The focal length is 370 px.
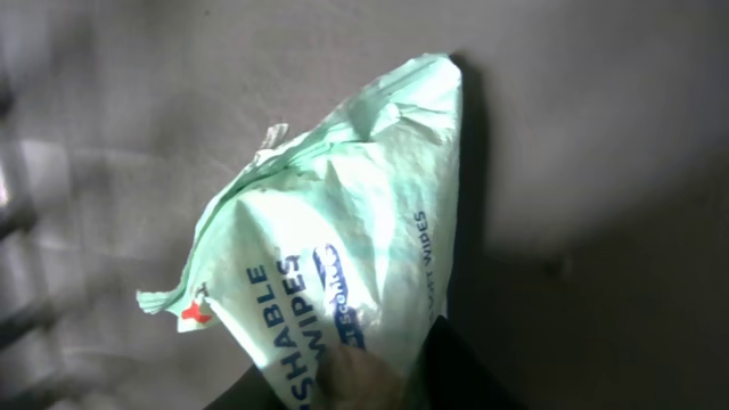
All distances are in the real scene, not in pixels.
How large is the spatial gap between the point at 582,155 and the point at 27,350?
0.624ft

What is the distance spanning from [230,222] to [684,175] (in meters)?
0.10

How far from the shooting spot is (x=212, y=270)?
0.07 meters

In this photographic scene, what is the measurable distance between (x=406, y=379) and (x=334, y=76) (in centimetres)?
7.0

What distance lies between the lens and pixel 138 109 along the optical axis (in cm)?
10.3

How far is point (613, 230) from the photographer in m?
0.09

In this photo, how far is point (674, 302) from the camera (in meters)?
0.09

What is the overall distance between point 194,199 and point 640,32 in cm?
11.8

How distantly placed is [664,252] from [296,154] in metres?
0.09

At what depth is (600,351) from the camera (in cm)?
9.8

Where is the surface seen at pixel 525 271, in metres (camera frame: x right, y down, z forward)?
(0.042, 0.017, 0.097)

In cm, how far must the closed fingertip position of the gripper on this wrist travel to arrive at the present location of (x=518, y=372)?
4.6

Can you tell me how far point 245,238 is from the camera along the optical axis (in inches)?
2.74

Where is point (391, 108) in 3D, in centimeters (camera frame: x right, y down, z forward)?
(0.5, -2.1, 8.0)

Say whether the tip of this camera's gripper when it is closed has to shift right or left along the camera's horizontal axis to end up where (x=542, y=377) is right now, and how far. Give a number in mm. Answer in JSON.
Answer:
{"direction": "right", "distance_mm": 50}

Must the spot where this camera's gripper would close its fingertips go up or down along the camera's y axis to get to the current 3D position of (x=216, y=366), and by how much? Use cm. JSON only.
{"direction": "down", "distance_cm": 2.0}

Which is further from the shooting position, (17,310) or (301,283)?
(17,310)

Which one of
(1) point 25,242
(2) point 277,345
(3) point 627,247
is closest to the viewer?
(2) point 277,345

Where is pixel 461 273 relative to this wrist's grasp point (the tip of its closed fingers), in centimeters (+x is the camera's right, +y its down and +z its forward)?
(2.6, -1.5, 0.4)

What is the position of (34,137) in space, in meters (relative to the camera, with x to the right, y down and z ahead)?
(-0.100, -0.021, 0.110)

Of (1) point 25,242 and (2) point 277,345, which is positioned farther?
(1) point 25,242

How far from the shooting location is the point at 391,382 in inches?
2.63

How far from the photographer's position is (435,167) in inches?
2.99

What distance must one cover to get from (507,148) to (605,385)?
7.1cm

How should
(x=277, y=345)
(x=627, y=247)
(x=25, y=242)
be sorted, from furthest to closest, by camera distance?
1. (x=25, y=242)
2. (x=627, y=247)
3. (x=277, y=345)

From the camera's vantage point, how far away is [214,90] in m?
0.10
